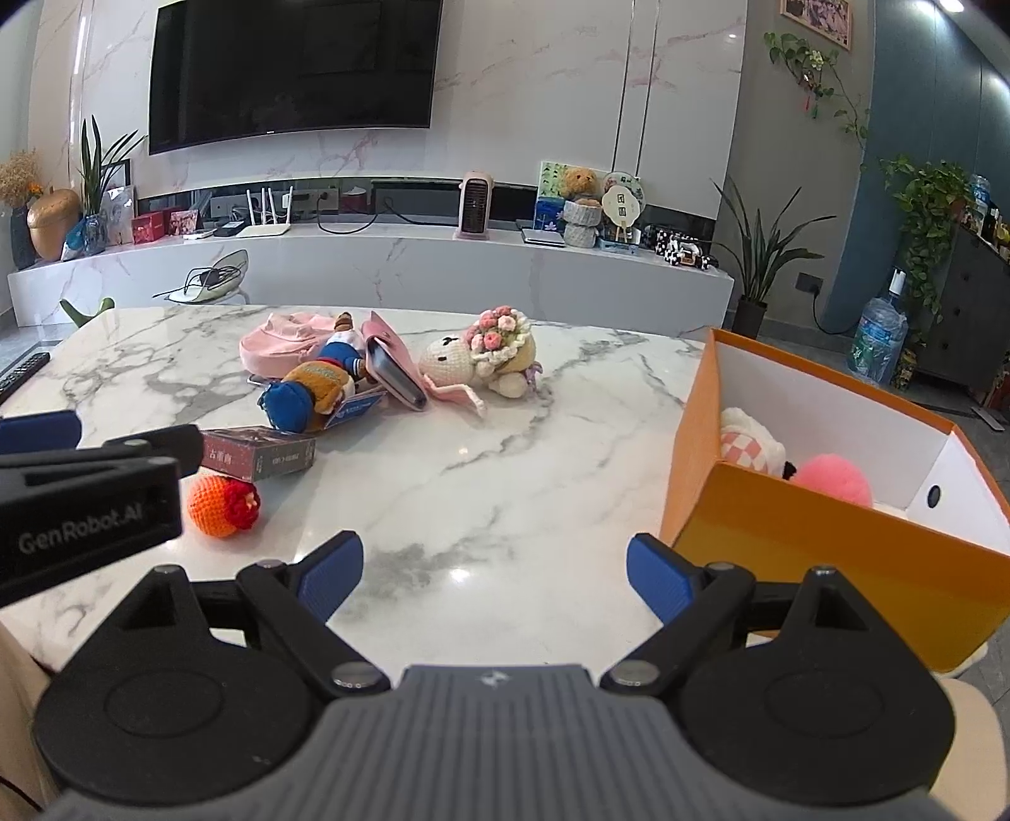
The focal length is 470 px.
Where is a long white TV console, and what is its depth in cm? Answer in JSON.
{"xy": [384, 266], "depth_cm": 156.1}
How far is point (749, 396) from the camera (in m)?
0.40
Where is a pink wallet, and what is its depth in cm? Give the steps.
Position in the image: (387, 357)
Edges: (361, 330), (427, 402)
Span in the image = √((427 − 361)² + (402 − 330)²) = 98 px
Real span ≈ 9.3 cm
Depth = focal length × real span ÷ span in the image = 470 × 9.3 ÷ 98 = 44.6 cm
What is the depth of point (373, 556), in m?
0.30
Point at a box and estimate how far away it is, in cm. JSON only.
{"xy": [805, 528], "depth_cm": 21.2}
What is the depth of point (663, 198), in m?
1.69
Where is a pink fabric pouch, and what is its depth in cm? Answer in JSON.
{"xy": [285, 340], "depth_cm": 45.6}
